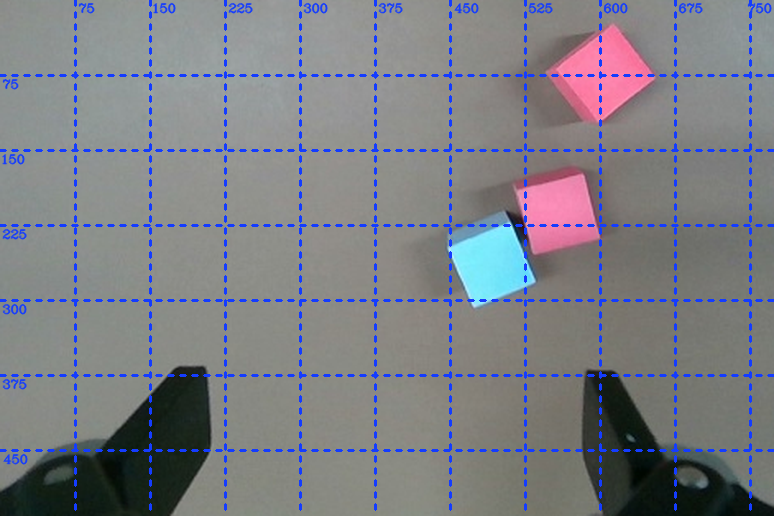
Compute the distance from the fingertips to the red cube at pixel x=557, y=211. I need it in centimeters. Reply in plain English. From the fingertips, the distance to the red cube at pixel x=557, y=211 comes to 40.7 cm.
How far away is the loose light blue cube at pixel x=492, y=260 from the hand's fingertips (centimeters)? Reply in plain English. The distance separating the loose light blue cube at pixel x=492, y=260 from the fingertips is 39.8 cm.
